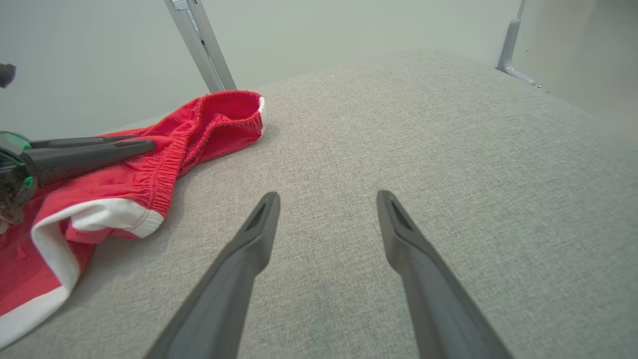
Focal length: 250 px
So how much further back is pixel [349, 95] than pixel [285, 171], then? Tell me briefly.
Roughly 0.085 m farther from the camera.
So how much further back is pixel [123, 53] than pixel [489, 186], then? Tell me briefly.
Roughly 0.377 m farther from the camera.
So how much further back is pixel [474, 135] than pixel [530, 310], then? Tell me briefly.
Roughly 0.101 m farther from the camera.
Estimate depth: pixel [319, 214]. Tell me briefly.
Roughly 0.180 m from the viewpoint.
